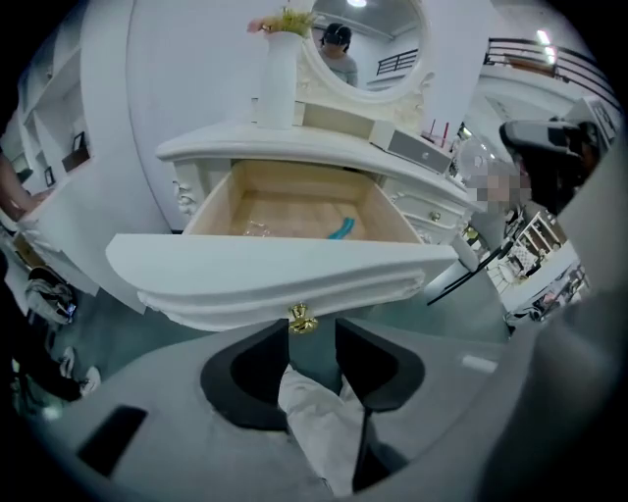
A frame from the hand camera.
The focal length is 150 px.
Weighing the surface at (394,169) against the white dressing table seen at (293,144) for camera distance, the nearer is the white dressing table seen at (293,144).
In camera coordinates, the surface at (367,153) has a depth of 270 mm.
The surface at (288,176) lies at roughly 332 mm from the camera.
